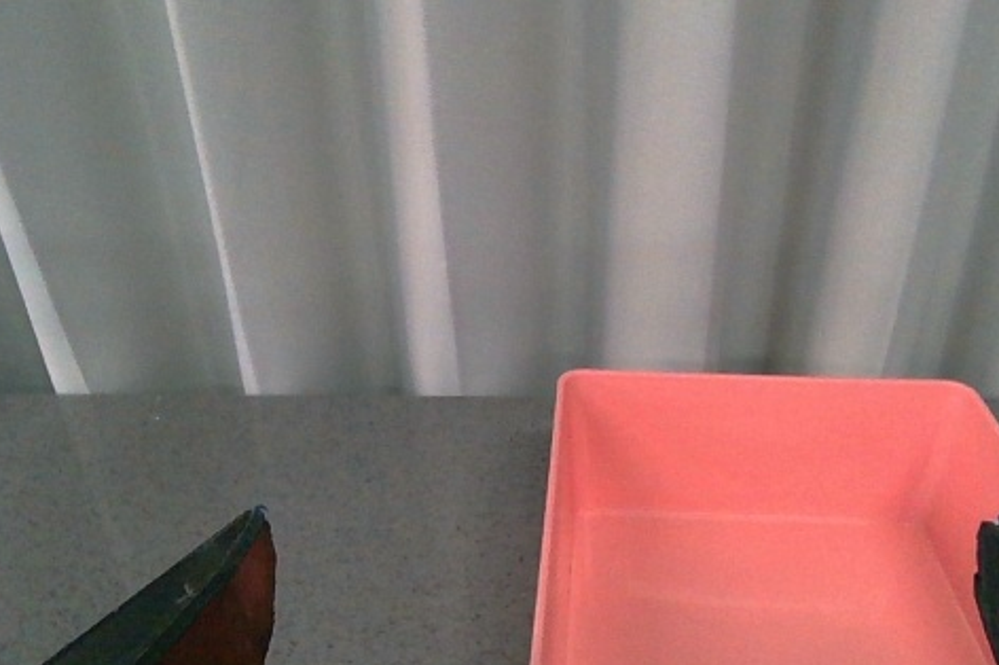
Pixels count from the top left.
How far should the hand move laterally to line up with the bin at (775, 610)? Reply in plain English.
The off-center distance of the bin at (775, 610) from the gripper centerline is 12.3 centimeters right.
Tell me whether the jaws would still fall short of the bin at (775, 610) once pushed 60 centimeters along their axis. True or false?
False.
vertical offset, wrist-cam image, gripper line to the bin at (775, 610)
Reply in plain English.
Viewed through the wrist-mounted camera, the bin at (775, 610) is displaced vertically from the gripper's boresight by 29.8 centimeters down.
